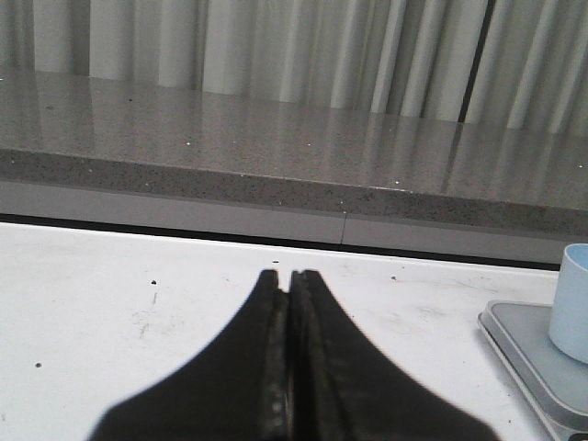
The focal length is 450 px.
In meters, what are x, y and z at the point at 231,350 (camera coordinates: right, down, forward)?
(-0.011, 0.026, 0.079)

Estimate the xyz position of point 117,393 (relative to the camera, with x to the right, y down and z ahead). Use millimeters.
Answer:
(-132, 144, 339)

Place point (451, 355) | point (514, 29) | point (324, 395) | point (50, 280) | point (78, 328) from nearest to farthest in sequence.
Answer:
point (324, 395)
point (78, 328)
point (451, 355)
point (50, 280)
point (514, 29)

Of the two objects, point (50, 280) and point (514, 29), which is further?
point (514, 29)

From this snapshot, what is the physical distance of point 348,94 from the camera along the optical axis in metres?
1.15

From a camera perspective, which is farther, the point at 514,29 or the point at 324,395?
the point at 514,29

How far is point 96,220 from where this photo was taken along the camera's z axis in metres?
0.58

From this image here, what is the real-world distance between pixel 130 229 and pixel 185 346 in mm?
249

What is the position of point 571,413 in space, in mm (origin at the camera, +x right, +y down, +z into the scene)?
(201, 155, 329)

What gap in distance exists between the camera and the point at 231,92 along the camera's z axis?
1131 mm

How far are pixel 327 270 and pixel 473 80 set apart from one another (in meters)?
0.86

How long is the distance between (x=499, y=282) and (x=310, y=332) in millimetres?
559

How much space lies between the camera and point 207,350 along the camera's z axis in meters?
0.08

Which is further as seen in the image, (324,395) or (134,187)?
(134,187)

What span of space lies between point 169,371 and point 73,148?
0.34 m

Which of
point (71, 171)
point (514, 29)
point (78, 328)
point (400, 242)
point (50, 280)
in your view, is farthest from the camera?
point (514, 29)

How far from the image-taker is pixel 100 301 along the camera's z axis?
1.448 feet

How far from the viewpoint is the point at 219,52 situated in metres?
1.09

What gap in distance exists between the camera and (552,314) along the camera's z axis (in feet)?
1.31

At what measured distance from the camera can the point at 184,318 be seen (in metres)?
0.43

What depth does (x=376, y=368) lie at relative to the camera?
0.07m

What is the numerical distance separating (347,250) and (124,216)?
0.30 m

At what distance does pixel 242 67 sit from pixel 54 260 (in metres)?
0.75
